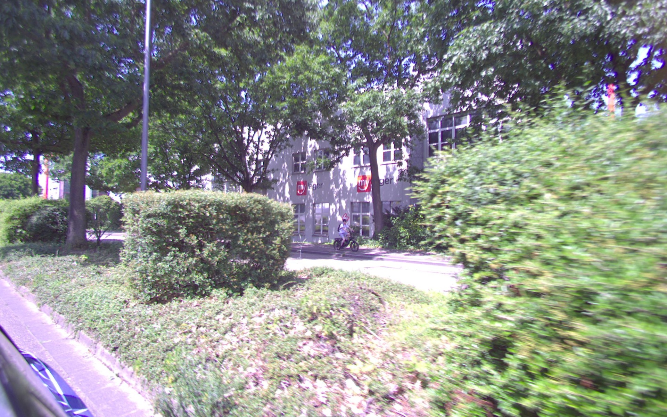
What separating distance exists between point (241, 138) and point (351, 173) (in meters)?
9.66

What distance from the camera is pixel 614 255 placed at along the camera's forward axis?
4.09ft

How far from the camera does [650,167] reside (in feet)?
5.32

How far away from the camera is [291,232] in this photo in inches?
211

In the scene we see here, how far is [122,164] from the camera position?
3083 cm

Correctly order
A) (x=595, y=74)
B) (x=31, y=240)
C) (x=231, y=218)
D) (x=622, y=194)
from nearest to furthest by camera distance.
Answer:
1. (x=622, y=194)
2. (x=595, y=74)
3. (x=231, y=218)
4. (x=31, y=240)

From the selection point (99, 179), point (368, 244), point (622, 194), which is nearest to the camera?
point (622, 194)

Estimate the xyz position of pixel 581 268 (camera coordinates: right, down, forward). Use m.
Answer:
(8.59, 2.03, 11.77)

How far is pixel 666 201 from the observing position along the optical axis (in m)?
1.40

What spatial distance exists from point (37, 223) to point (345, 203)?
21.9 meters

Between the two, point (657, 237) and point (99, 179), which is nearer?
point (657, 237)

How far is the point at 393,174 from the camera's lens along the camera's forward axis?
27.5m

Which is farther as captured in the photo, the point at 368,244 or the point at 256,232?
the point at 368,244

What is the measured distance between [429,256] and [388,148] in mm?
9043

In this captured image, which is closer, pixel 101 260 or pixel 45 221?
pixel 101 260

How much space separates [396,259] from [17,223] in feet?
47.8

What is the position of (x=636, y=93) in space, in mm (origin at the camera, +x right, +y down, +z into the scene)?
(2432, -868, 2736)

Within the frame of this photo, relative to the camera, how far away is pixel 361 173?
29469 millimetres

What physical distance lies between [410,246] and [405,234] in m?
0.69

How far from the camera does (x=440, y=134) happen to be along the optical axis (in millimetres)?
25322

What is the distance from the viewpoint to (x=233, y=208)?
4.77 m

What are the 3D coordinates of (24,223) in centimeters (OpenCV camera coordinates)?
(-1113, 58, 1267)

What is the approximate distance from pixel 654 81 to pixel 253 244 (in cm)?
432
